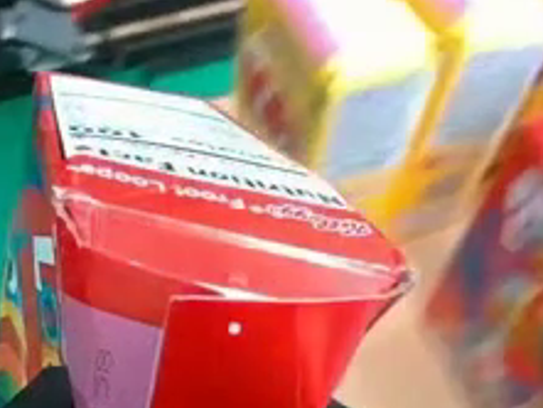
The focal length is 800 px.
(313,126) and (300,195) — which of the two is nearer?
(300,195)

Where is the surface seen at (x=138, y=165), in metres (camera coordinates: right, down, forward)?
(-0.016, -0.004, 0.093)

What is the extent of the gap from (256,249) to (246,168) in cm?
2.3

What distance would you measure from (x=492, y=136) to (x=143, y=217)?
28.0 cm

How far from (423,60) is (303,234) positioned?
20.6cm

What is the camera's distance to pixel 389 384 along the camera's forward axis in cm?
33.9

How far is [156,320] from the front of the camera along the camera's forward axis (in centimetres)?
7.4

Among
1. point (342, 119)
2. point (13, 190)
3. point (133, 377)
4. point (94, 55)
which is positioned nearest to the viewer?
point (133, 377)

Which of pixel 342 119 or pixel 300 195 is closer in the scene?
pixel 300 195

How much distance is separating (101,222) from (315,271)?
2.1 centimetres

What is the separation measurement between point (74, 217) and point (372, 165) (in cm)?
24.4

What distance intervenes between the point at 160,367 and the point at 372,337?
0.944ft

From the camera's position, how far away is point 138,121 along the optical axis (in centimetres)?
10.8

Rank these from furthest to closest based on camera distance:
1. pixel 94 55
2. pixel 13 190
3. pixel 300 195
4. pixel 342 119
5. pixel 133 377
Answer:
pixel 94 55 > pixel 13 190 > pixel 342 119 > pixel 300 195 > pixel 133 377

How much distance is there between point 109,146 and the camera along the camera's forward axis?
0.097 meters

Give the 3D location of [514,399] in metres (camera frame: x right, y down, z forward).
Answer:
(0.086, 0.072, 0.310)

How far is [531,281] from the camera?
0.937 ft

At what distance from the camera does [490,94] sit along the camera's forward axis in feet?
1.038

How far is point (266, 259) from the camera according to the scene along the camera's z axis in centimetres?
8.0

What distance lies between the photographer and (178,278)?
74 mm

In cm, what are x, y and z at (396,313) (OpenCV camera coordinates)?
(5.2, 4.8, 36.2)

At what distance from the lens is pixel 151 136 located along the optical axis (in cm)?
10.4

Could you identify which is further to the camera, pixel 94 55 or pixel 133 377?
pixel 94 55
